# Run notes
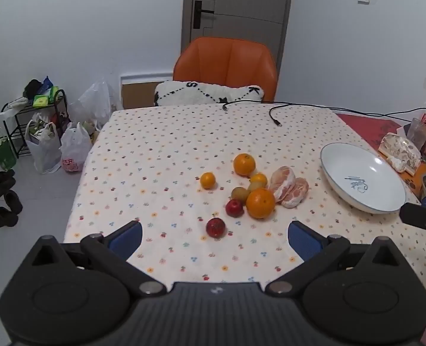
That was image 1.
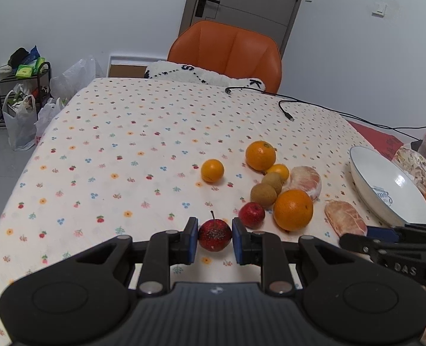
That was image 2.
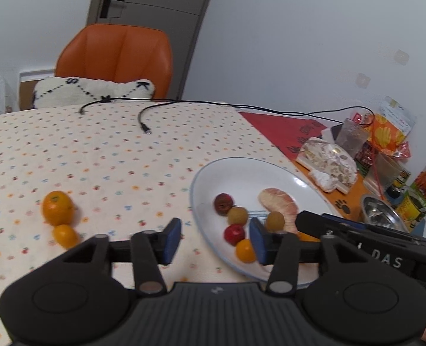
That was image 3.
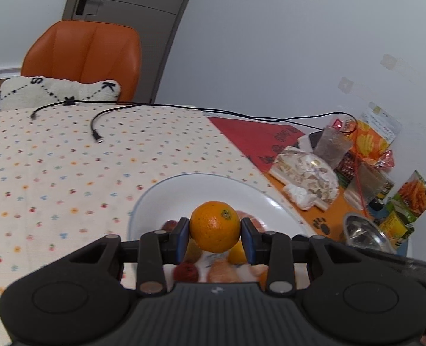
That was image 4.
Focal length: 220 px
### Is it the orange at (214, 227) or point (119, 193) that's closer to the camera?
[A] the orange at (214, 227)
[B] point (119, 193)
A

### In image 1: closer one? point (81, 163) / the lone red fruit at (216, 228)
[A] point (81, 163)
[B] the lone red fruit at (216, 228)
B

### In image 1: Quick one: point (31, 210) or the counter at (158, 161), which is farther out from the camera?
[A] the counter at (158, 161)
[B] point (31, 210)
B

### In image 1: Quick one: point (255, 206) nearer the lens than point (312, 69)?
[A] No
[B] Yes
B

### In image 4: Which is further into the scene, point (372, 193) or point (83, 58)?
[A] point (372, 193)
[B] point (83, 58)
B

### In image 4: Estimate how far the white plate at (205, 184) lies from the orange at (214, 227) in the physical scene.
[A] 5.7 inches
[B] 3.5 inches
A

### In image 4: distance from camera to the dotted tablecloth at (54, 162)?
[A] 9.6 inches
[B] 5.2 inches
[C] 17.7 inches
A

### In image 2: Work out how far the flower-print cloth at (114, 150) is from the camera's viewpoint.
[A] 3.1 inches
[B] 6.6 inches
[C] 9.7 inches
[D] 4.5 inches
C

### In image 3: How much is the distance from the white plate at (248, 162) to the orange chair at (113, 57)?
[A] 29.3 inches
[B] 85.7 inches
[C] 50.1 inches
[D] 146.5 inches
A

